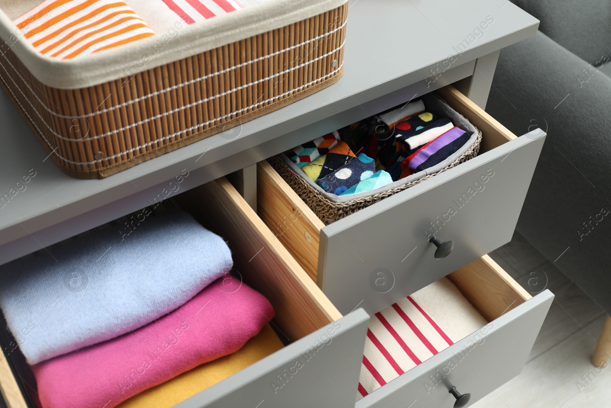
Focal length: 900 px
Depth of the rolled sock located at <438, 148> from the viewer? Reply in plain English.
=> The depth of the rolled sock located at <438, 148> is 127.5 centimetres.
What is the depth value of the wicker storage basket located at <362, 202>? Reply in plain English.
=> The image puts the wicker storage basket located at <362, 202> at a depth of 119.0 centimetres.
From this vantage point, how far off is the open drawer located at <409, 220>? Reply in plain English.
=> The open drawer located at <409, 220> lies at roughly 118.2 centimetres from the camera.
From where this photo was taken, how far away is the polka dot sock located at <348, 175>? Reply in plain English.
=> Looking through the camera, the polka dot sock located at <348, 175> is about 125.5 centimetres away.
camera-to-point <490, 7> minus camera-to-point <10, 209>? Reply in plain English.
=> Taking point <10, 209> as the reference, point <490, 7> is farther away by 28.5 centimetres.
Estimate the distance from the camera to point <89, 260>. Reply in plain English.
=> In this image, the depth of point <89, 260> is roughly 117.3 centimetres.
